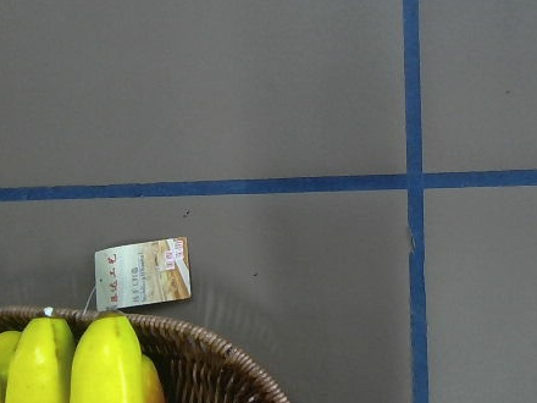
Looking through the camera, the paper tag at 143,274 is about 38.8 cm away.
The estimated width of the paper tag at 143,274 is 4.2 cm.
